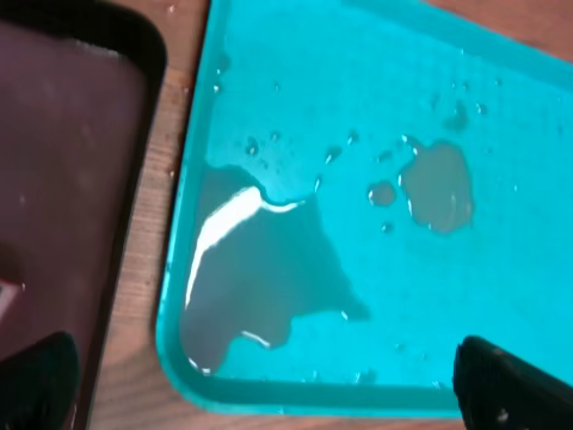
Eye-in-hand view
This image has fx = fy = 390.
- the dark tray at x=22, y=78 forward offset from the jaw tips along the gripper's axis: 6 inches
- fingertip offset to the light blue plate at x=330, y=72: Right by 2 inches, up by 2 inches and forward by 9 inches
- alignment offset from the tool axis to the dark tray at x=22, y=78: Left by 5 inches and up by 2 inches
